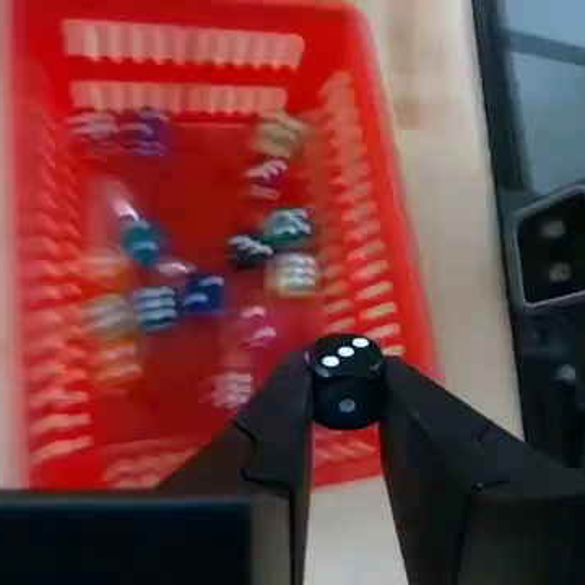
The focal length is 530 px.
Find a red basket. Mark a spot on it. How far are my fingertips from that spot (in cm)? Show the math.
Where the fingertips would meet: at (341, 388), depth ≈ 11.0 cm
Red basket: at (202, 244), depth ≈ 20.1 cm
Forward = object depth - fingertip depth = 20.1 - 11.0 = 9.1 cm
Right of the fingertips ≈ -4.4 cm
Down from the fingertips ≈ -3.9 cm
Total distance = √(forward² + right² + down²) = √(9.1² + (-4.4)² + (-3.9)²) = 10.8 cm
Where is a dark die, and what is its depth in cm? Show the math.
Pixel: (348, 379)
Opposite edges: (346, 333), (346, 429)
Size in the image = 429 - 333 = 96 px
Actual size ≈ 1.9 cm
Depth = focal length · actual size / size in the image = 530 · 1.9 / 96 = 10.5 cm
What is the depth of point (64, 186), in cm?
17.8
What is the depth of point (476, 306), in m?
0.23
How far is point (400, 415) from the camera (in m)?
0.08
